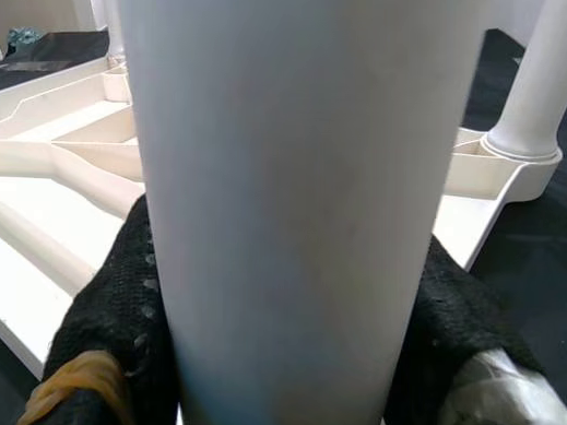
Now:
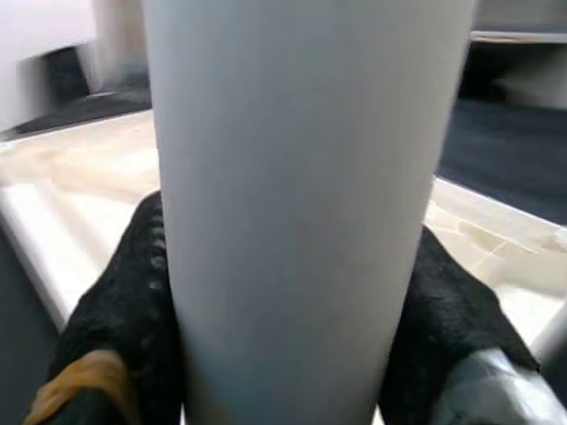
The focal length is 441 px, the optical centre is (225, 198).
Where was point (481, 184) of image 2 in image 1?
hidden
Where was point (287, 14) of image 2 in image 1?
out of view
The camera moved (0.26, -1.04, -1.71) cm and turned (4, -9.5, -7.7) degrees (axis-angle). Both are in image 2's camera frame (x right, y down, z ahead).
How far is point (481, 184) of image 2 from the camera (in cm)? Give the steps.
Same point in image 1: hidden, so can't triangulate
Depth by eye ≈ 39.0 cm
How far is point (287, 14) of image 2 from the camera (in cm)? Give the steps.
Same point in image 1: out of view, so can't triangulate
Depth by eye ≈ 4.8 cm
